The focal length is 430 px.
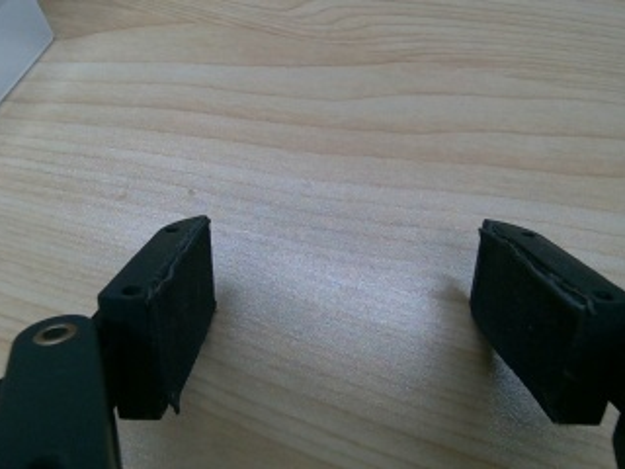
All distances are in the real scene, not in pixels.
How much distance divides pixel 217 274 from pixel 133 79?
3.15 inches

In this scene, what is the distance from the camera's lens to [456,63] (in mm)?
149

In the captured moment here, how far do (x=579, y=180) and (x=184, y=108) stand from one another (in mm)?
123

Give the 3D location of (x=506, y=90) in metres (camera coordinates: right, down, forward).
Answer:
(0.066, -0.048, 0.143)

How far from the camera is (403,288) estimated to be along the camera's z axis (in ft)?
0.356

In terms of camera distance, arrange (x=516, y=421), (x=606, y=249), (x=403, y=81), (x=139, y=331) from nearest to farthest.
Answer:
1. (x=139, y=331)
2. (x=516, y=421)
3. (x=606, y=249)
4. (x=403, y=81)

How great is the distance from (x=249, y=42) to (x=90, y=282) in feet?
0.326

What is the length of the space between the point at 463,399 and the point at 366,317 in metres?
0.028

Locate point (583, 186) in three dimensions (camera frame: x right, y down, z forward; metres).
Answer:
(0.080, -0.014, 0.125)

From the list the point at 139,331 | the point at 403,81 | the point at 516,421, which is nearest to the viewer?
the point at 139,331

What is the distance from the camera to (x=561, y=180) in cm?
12.6

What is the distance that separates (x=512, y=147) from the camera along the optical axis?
0.431ft

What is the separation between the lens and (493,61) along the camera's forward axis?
15.0 cm

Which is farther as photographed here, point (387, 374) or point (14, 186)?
point (14, 186)

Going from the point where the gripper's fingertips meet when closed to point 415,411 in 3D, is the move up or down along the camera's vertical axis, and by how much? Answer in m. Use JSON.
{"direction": "down", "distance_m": 0.033}

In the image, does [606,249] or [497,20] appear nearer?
[606,249]

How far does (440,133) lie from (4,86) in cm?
14.4

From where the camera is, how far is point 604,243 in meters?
0.116

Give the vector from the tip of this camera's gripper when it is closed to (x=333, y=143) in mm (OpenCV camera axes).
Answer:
(-1, -34, 18)

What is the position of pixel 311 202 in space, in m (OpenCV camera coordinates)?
(0.000, -0.009, 0.121)

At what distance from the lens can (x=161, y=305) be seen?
6.5 cm

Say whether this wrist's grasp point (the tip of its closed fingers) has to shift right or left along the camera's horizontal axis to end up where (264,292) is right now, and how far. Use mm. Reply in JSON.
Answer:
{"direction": "left", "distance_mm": 20}

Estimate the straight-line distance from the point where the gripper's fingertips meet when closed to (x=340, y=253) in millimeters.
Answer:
2

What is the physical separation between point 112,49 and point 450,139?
121mm

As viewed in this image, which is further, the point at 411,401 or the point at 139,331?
the point at 411,401

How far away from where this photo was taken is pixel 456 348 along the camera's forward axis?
0.101 meters

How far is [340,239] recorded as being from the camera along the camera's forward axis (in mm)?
115
